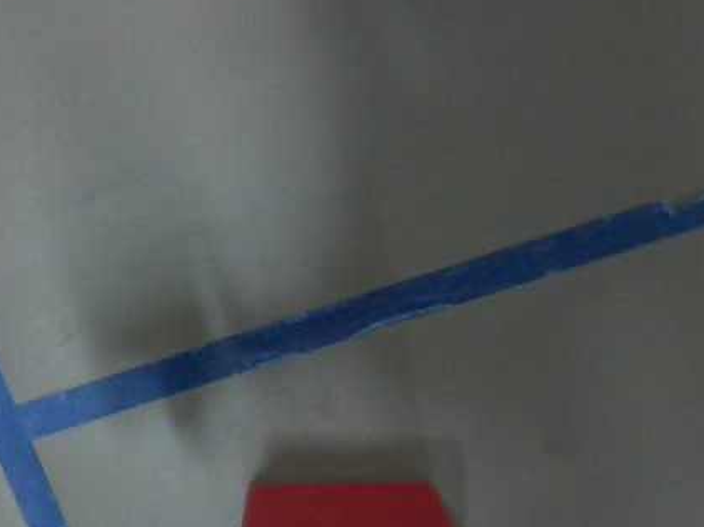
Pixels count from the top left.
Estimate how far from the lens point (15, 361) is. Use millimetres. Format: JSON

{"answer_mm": 191}

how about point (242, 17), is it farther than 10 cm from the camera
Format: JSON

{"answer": true}

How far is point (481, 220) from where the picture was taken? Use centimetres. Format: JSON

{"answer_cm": 19.4}

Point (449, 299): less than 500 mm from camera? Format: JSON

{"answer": true}

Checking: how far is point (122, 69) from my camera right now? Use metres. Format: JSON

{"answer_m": 0.183}

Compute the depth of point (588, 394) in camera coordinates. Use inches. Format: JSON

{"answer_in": 8.0}

